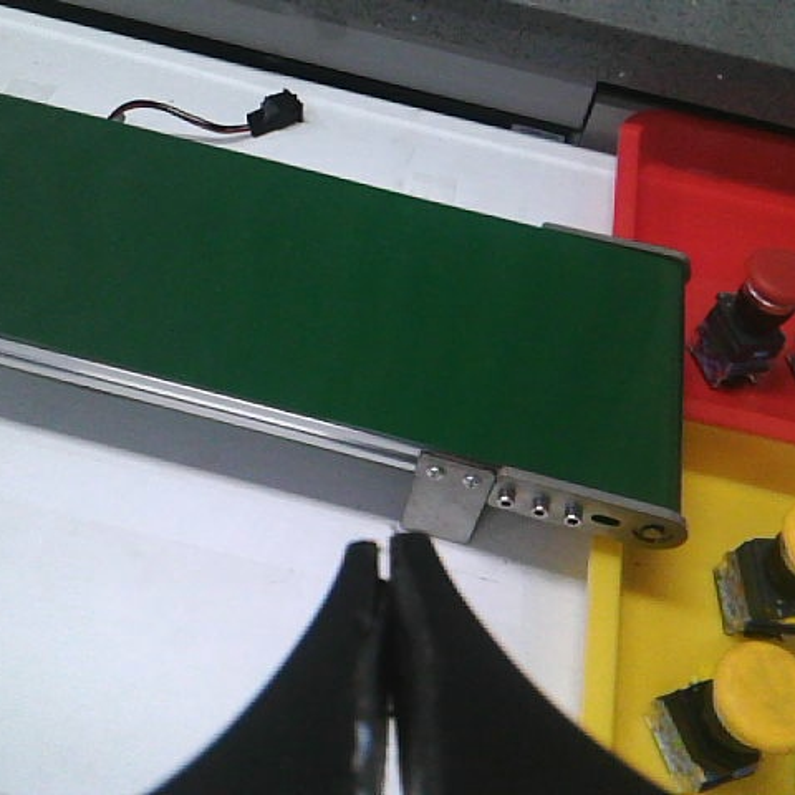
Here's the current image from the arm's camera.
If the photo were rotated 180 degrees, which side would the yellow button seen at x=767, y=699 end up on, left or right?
left

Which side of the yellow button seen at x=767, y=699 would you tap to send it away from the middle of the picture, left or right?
left

